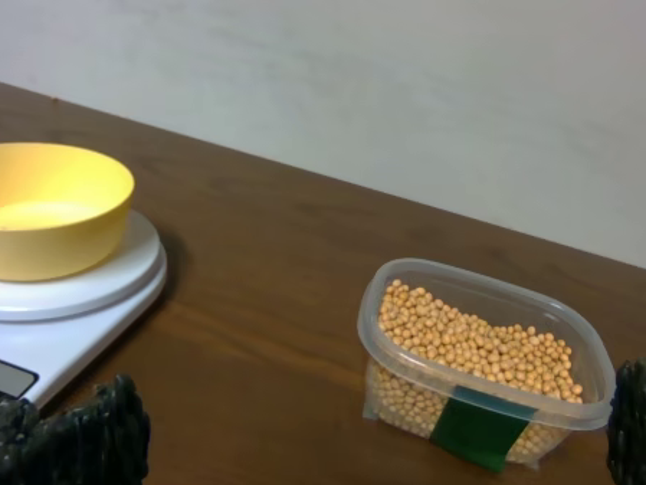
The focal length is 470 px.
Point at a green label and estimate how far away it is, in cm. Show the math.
Location: (476, 432)
Edge pixels: (445, 407), (513, 441)
Size in pixels = √((513 − 445)² + (441 − 407)²) = 76 px
Actual size ≈ 4.5 cm
Distance = focal length × actual size ÷ size in pixels = 470 × 4.5 ÷ 76 = 27.8 cm
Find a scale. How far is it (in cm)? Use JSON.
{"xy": [9, 337], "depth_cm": 26.6}
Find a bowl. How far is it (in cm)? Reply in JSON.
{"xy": [19, 202], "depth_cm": 33.1}
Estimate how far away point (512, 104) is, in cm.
53.4
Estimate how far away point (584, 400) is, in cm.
27.7
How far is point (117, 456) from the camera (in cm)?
8.6
